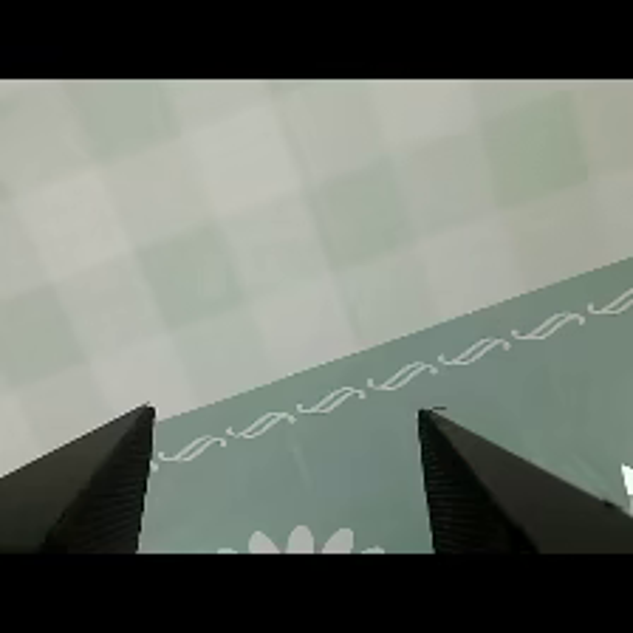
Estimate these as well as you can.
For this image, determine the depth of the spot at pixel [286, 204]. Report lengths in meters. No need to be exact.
About 0.29 m.
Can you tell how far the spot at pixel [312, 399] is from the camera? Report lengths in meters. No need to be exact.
About 0.32 m.
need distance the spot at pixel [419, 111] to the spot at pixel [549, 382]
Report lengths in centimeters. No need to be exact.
About 14 cm.
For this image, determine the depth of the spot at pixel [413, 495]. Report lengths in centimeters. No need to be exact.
About 33 cm.
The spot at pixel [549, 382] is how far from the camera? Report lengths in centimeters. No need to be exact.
About 31 cm.
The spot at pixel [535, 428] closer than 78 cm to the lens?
Yes.
